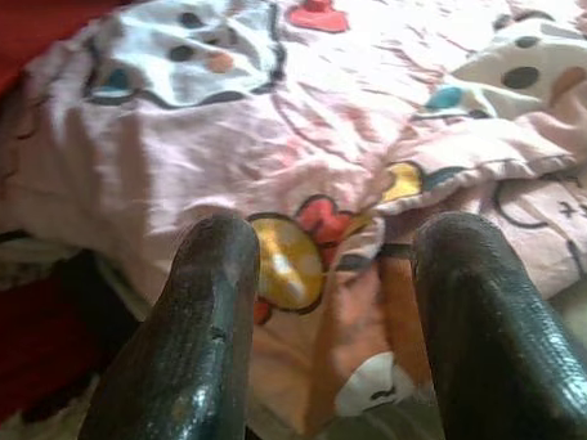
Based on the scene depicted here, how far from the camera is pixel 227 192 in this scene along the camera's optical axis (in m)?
0.352

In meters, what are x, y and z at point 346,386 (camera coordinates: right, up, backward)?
(0.028, -0.088, -0.273)

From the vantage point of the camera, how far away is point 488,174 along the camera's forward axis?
31.0 centimetres

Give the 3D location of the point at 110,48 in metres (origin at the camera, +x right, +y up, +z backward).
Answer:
(-0.157, 0.146, -0.438)

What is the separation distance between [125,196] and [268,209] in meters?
0.107

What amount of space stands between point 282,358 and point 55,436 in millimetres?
479

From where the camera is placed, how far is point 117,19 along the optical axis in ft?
1.489

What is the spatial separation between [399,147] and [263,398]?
188 millimetres

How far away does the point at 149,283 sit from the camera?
1.191ft

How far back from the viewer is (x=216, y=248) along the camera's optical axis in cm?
8.8

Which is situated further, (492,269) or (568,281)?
(568,281)

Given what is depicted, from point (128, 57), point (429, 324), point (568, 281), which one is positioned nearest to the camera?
point (429, 324)

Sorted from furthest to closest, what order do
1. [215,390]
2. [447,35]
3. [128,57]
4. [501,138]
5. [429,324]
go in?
[447,35] > [128,57] > [501,138] > [429,324] > [215,390]

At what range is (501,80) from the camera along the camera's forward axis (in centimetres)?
38.2

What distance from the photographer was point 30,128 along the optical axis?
434 millimetres

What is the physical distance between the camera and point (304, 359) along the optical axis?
1.068 ft

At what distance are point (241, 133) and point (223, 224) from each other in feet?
0.943

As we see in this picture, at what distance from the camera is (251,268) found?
0.095m

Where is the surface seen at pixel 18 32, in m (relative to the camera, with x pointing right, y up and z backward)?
(-0.254, 0.172, -0.473)

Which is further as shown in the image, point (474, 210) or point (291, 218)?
point (291, 218)

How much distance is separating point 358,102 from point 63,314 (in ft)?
1.575

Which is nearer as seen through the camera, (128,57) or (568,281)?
(568,281)

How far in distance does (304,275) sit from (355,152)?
0.326ft
